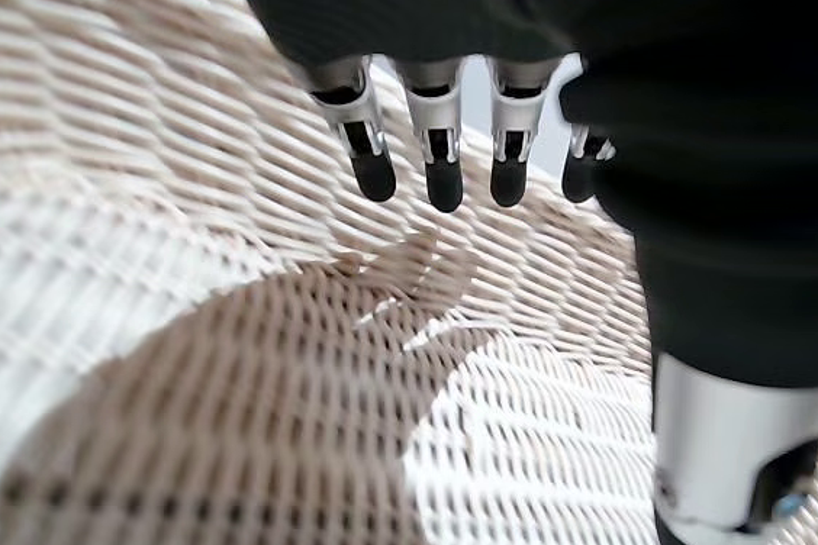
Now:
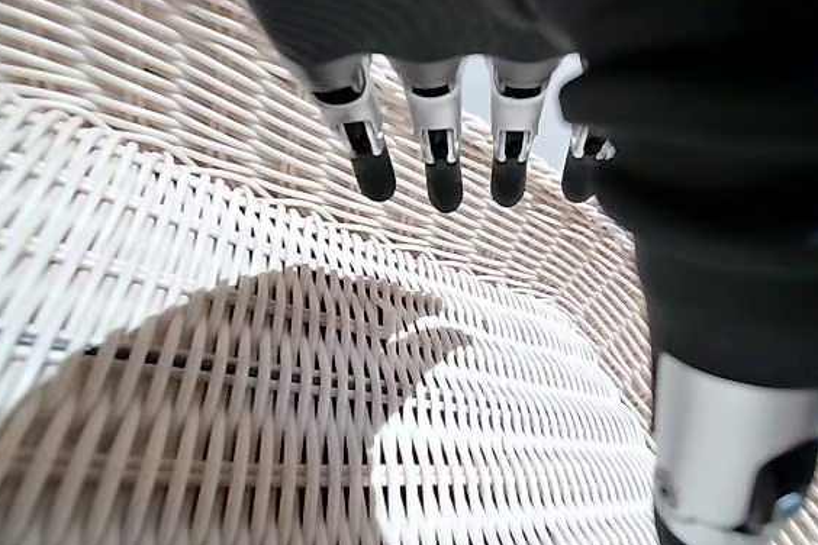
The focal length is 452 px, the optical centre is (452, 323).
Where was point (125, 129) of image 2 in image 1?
[197, 213]
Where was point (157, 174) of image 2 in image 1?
[226, 261]
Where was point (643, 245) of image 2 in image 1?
on the gripper
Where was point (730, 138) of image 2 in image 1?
on the gripper
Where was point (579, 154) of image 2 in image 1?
on the gripper
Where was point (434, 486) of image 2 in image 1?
out of view
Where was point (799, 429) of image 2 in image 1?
on the gripper
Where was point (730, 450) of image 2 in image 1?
on the gripper
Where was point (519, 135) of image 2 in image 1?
on the gripper
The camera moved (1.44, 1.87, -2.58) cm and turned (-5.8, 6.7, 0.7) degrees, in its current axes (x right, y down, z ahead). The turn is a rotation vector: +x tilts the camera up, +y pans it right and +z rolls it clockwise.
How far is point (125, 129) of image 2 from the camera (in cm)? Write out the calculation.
In image 1: (197, 213)
Lens distortion: small
Without the rotation = (197, 213) rotated by (5.8, -6.7, -0.7) degrees = (110, 156)
Parallax in y = 156 - 129 = 27 px
Pixels from centre = 156 - 323 = -167 px
Depth = (focal length * move down - pixels from centre * move ahead) / parallax = (452 * 1.87 - (-167) * (-2.58)) / 27 = (845.24 - 430.86) / 27 = 414.38 / 27 = 15.3 cm
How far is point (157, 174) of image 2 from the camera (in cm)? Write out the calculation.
In image 1: (226, 261)
Lens distortion: small
Without the rotation = (226, 261) rotated by (5.8, -6.7, -0.7) degrees = (149, 211)
Parallax in y = 211 - 174 = 37 px
Pixels from centre = 211 - 323 = -112 px
Depth = (focal length * move down - pixels from centre * move ahead) / parallax = (452 * 1.87 - (-112) * (-2.58)) / 37 = (845.24 - 288.96) / 37 = 556.28 / 37 = 15.0 cm
